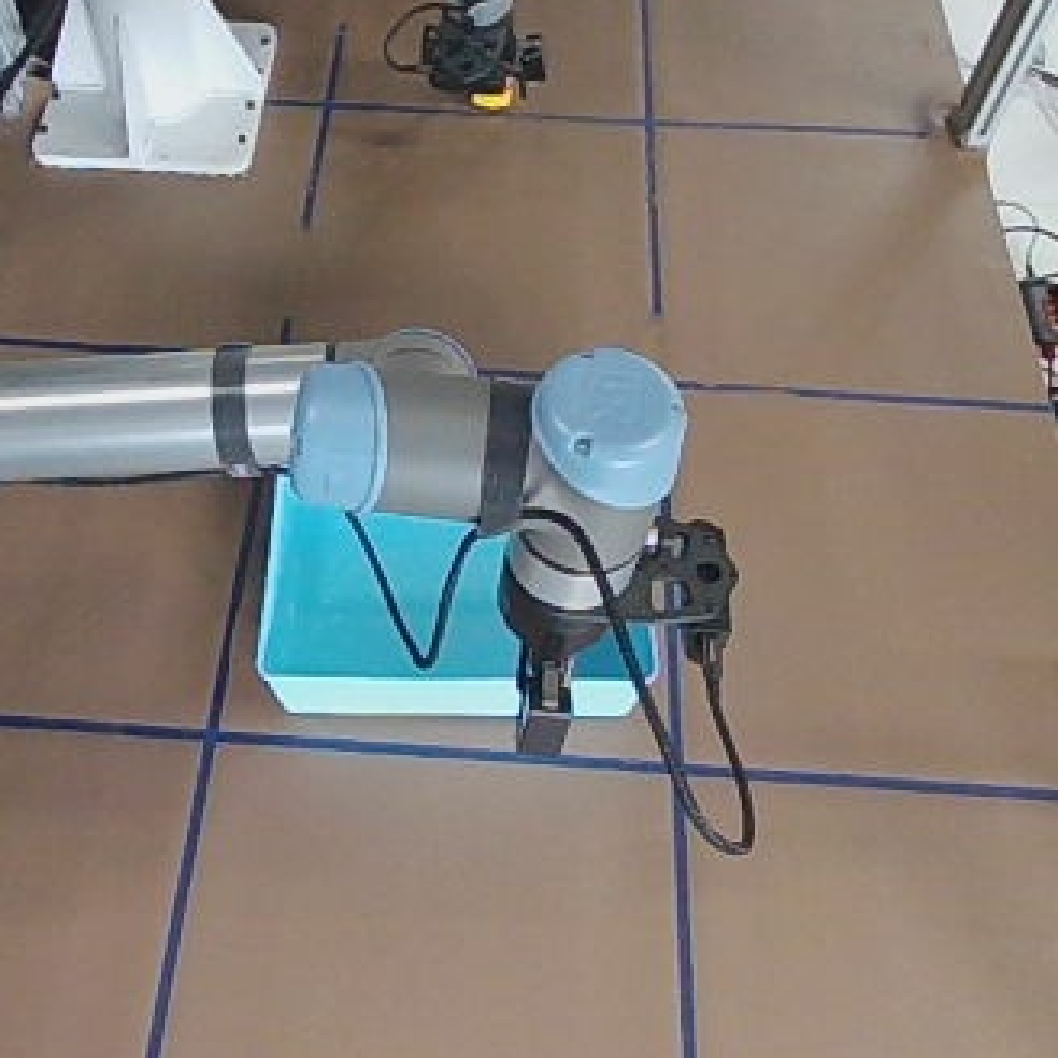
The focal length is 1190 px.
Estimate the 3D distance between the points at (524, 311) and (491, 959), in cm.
65.2
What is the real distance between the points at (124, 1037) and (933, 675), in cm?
73.4
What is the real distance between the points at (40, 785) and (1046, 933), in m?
0.82
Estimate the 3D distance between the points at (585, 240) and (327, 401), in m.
0.82
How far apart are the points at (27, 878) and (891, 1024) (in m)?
0.68
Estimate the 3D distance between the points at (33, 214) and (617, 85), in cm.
72.9
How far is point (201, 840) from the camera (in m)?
0.98
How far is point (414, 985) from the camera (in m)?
0.91
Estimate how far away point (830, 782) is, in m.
1.00
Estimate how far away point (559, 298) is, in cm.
130.5
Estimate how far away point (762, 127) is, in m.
1.46
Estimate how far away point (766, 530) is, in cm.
114.2
